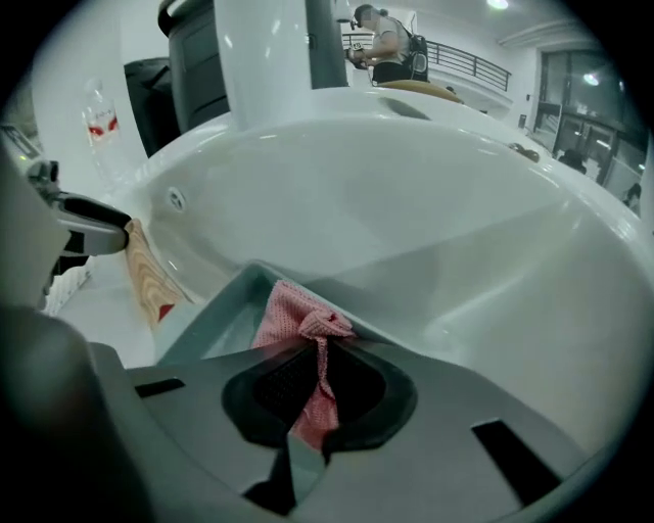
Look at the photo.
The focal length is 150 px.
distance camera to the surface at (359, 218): 7.4 cm
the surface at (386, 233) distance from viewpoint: 7.5 cm
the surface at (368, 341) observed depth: 9.3 cm
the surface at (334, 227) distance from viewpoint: 8.1 cm
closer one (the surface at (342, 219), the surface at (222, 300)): the surface at (342, 219)
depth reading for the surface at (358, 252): 8.7 cm
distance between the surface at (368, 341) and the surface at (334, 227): 7.6 cm
